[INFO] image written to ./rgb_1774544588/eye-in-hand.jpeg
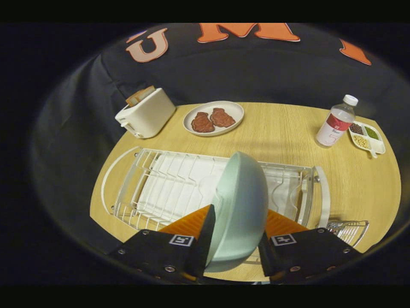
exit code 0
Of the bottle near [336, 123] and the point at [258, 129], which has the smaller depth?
The bottle near [336, 123] sits closer.
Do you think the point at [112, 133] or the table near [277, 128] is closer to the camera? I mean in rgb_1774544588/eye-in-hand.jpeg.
It's the table near [277, 128].
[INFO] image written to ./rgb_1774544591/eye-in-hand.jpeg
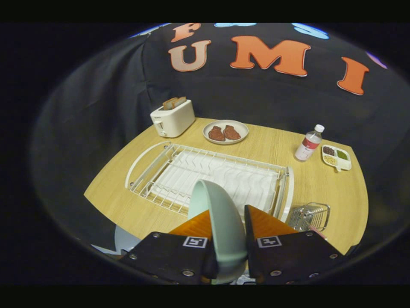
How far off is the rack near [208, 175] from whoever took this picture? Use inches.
That's 18.1 inches.
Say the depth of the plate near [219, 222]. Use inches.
Looks like 3.7 inches.
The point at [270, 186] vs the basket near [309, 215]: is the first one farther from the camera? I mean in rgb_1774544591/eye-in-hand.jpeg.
yep
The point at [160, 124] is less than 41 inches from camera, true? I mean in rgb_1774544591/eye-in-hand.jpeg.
yep
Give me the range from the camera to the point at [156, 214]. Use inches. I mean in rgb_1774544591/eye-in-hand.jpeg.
Estimated at 15.4 inches.
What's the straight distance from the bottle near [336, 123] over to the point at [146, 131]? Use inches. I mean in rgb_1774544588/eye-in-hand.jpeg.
21.4 inches or so.
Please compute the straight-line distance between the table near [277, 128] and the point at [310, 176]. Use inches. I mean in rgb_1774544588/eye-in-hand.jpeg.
Around 8.3 inches, point to point.
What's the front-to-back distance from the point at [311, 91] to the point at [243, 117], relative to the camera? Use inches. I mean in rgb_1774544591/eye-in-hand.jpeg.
Around 10.4 inches deeper.
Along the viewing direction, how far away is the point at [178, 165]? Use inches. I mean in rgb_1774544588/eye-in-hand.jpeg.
14.9 inches or so.
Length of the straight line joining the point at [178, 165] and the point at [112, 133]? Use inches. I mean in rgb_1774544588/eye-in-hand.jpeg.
Around 28.7 inches.
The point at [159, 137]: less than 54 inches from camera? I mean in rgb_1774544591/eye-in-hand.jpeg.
yep
